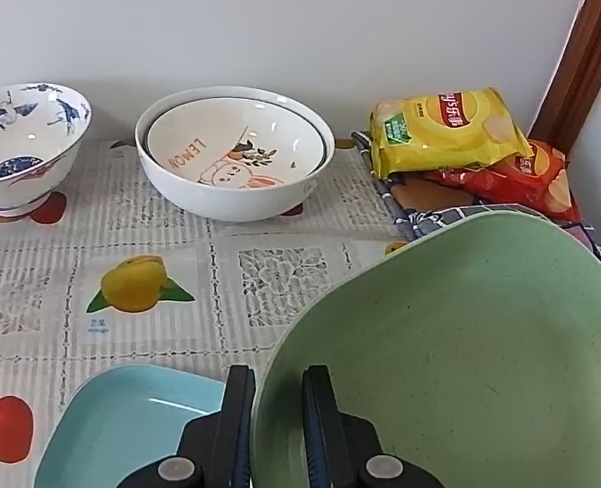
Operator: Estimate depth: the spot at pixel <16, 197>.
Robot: 35.1 centimeters
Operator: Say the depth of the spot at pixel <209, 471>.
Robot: 7.5 centimeters
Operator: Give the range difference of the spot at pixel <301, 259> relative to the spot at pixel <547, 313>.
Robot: 26.2 centimeters
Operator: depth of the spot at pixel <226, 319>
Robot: 36.4 centimeters
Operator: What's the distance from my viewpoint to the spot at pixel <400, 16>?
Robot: 51.9 centimeters
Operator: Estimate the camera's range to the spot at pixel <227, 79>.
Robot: 52.2 centimeters
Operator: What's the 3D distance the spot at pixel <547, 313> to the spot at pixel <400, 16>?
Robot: 47.9 centimeters
